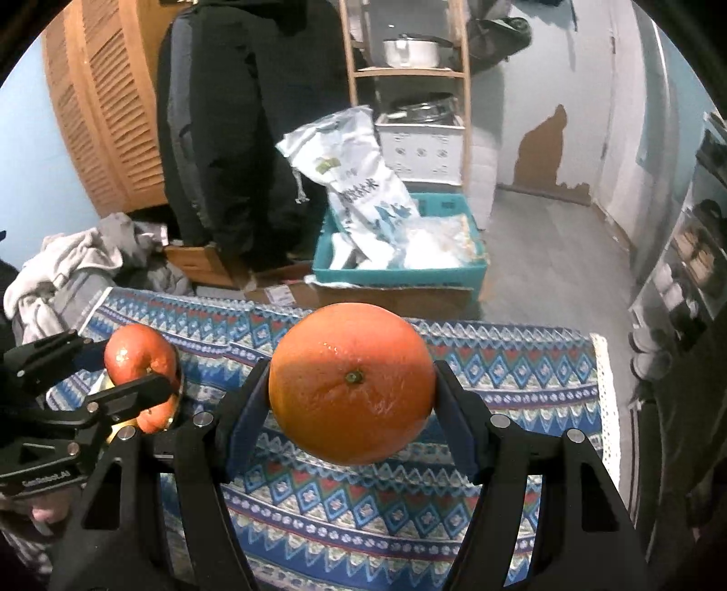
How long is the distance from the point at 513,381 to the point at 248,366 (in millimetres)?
380

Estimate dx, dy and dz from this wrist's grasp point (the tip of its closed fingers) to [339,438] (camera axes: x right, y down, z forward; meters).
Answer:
(-0.005, 0.010, -0.047)

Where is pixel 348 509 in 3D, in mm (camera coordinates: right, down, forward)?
(-4, 252, 257)

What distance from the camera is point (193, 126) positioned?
1.543 feet

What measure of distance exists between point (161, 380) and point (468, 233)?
490mm

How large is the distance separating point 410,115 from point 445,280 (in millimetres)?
493

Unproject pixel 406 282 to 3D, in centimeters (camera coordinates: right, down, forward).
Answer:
(10.6, -2.3, 53.9)

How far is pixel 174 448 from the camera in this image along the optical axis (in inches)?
2.41

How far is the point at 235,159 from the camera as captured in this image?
20.42 inches

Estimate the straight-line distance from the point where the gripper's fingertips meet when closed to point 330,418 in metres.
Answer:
0.05

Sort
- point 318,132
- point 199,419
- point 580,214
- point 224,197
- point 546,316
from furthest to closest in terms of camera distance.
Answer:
1. point 580,214
2. point 546,316
3. point 224,197
4. point 318,132
5. point 199,419

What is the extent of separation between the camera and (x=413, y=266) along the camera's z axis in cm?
54.2

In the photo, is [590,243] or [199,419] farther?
[590,243]

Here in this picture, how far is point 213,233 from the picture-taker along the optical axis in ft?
2.10

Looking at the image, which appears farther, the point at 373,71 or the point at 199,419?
the point at 373,71

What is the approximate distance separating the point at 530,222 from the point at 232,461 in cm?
147.2

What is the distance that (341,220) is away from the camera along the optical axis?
58.9 cm

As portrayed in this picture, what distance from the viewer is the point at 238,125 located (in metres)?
0.48

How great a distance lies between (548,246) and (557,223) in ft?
0.83

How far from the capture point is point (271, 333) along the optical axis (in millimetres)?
426

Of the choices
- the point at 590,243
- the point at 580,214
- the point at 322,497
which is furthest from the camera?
the point at 580,214

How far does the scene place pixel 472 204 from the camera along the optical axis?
1.05 meters

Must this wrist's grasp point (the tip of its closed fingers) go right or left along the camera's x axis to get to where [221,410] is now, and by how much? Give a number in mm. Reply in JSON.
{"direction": "left", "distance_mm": 42}

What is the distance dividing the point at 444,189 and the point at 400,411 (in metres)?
0.72

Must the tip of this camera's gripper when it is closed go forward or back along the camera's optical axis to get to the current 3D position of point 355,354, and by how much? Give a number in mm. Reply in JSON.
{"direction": "back", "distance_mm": 41}

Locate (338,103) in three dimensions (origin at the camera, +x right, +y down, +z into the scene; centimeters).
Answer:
(-3.4, -47.4, 58.1)

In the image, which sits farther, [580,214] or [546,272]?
[580,214]
